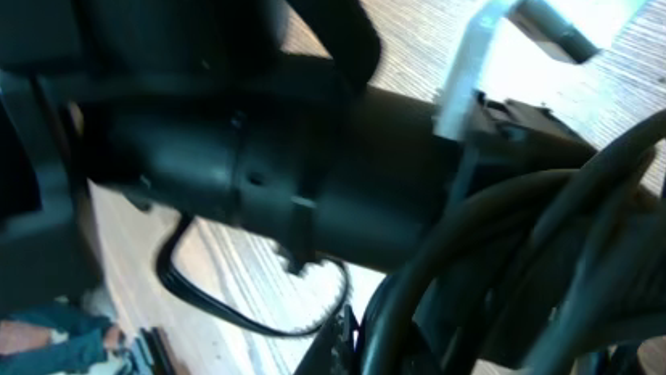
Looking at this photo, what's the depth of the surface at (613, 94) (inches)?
11.1 inches
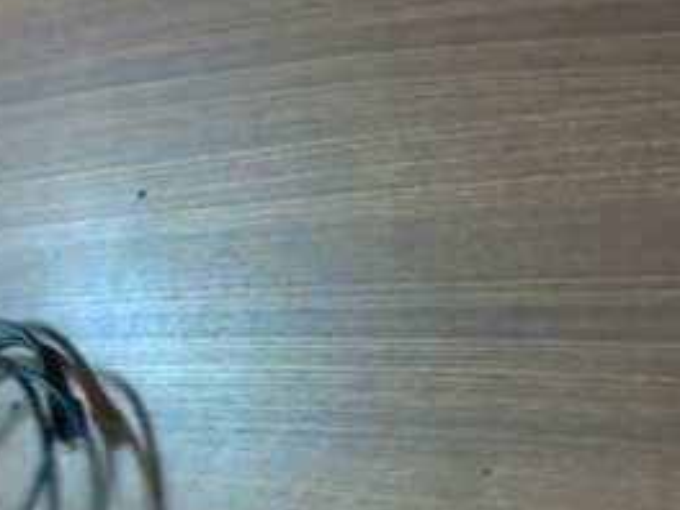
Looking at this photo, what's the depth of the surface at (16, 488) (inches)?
17.5 inches
